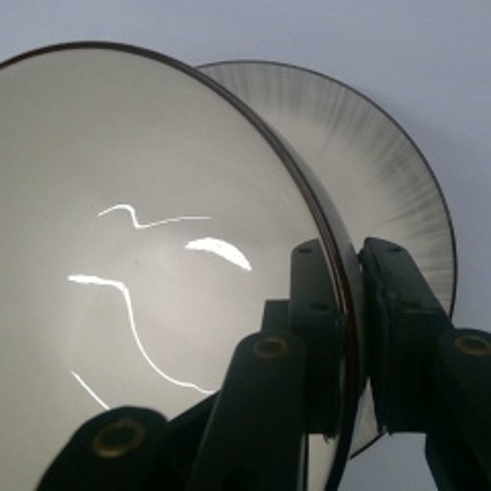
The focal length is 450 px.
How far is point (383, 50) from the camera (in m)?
0.227
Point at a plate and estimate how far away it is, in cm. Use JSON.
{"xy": [387, 174], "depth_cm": 19.2}
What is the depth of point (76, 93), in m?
0.098
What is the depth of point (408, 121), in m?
0.223
